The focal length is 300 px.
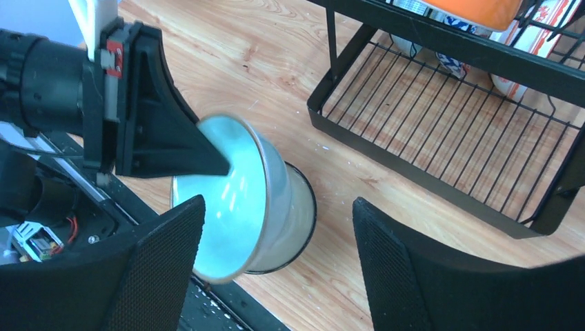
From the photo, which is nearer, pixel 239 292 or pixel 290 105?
pixel 239 292

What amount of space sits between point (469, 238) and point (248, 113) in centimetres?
33.6

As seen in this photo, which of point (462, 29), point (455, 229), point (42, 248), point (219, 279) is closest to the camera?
point (462, 29)

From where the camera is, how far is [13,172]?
0.338m

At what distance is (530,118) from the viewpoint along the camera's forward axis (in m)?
0.371

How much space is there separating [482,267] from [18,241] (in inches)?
23.49

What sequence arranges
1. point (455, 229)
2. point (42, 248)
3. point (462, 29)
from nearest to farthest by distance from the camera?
point (462, 29)
point (455, 229)
point (42, 248)

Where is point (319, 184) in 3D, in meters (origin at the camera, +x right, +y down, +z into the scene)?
(0.040, 0.028, 0.396)

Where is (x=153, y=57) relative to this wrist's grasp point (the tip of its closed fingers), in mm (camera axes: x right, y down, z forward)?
(-77, -84, 30)

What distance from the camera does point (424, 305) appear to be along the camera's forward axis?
6.5cm

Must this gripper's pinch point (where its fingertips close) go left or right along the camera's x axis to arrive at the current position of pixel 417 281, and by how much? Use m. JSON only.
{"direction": "right", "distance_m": 0.035}

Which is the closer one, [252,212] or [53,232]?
[252,212]

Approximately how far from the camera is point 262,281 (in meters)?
0.369

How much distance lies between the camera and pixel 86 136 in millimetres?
183

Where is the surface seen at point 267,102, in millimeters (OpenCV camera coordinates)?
(-34, -93, 451)

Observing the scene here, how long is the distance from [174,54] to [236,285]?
1.294ft

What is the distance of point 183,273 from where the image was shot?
114mm

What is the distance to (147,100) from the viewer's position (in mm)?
199

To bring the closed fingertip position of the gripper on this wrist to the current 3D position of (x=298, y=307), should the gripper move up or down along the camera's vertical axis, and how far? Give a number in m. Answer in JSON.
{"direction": "down", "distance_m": 0.152}

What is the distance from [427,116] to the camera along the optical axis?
399 mm

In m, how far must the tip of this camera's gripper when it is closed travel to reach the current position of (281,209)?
0.051

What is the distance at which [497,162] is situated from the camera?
364mm

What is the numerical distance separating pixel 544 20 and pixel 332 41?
222 millimetres

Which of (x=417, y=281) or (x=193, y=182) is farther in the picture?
(x=193, y=182)

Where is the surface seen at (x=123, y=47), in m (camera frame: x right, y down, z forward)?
(-0.093, -0.065, 0.164)

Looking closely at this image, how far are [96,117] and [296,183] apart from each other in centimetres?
19.3

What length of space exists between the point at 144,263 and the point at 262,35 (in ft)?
1.564
